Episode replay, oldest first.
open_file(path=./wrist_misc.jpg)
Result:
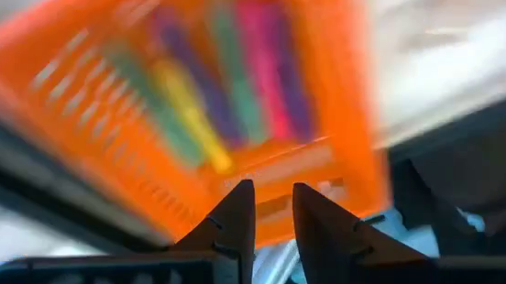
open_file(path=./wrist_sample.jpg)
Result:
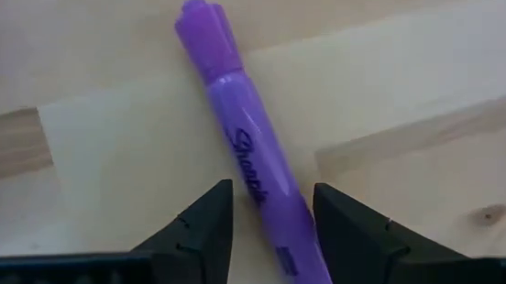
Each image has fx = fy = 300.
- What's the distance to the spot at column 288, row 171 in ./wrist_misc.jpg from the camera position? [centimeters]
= 17.9
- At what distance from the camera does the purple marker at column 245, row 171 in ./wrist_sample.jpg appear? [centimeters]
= 10.0
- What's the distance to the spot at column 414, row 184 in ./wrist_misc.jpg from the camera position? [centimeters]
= 23.8
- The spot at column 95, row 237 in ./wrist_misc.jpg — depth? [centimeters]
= 21.4
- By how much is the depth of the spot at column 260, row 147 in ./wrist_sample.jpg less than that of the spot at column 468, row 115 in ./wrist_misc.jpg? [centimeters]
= 9.6
